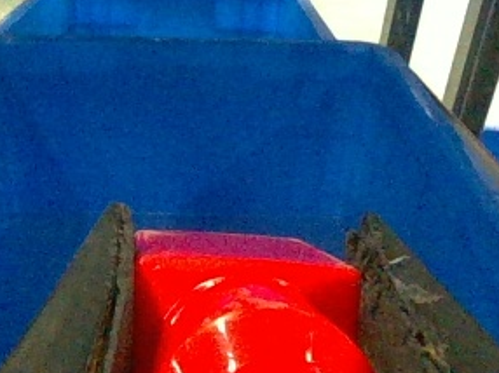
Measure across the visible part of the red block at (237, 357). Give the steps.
True size ≈ 2.5 cm
Edges: (133, 357), (365, 357)
Apparent size = 365 - 133 = 232 px
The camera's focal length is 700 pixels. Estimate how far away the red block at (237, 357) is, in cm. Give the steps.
Depth = focal length * true size / apparent size = 700 * 2.5 / 232 = 7.5 cm
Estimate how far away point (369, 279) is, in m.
0.08
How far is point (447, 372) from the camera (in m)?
0.07
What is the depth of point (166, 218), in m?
0.60
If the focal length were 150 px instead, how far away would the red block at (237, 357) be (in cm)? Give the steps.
Depth = focal length * true size / apparent size = 150 * 2.5 / 232 = 1.6 cm
